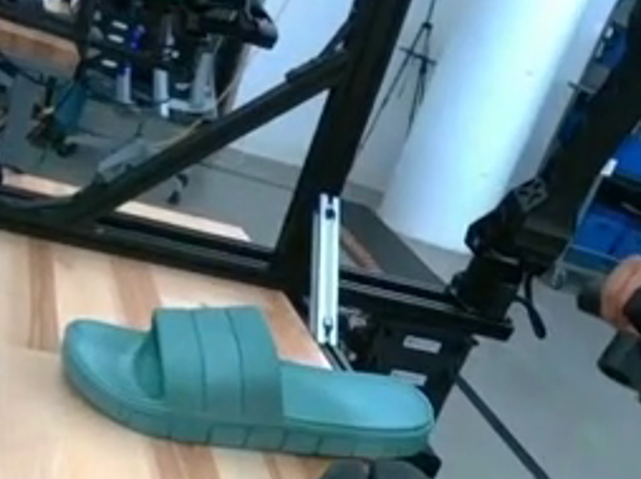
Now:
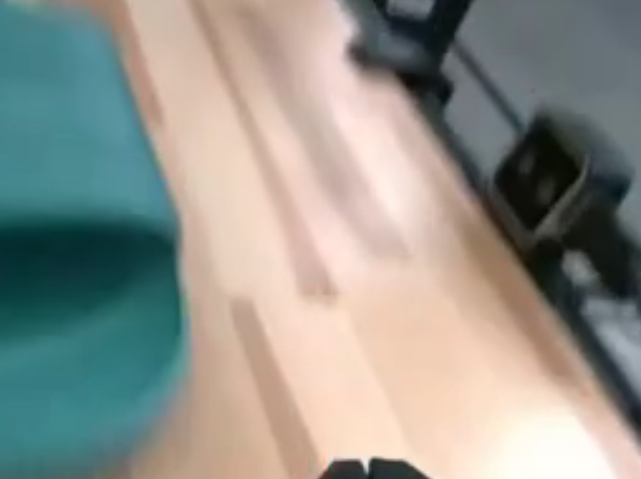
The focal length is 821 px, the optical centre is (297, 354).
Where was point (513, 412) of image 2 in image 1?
out of view
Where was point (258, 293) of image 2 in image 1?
out of view
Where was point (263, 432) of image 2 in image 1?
out of view
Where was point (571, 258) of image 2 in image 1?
out of view
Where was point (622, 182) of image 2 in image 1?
out of view
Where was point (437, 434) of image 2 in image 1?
out of view
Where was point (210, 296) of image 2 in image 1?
out of view
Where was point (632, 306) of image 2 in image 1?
out of view
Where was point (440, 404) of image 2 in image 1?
out of view
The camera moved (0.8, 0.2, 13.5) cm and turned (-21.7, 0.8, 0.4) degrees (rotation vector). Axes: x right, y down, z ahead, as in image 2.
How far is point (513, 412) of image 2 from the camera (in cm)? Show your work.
In image 1: out of view, so can't triangulate
Depth ≈ 29.2 cm
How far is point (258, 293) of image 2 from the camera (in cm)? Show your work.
In image 1: out of view, so can't triangulate
Depth ≈ 28.6 cm
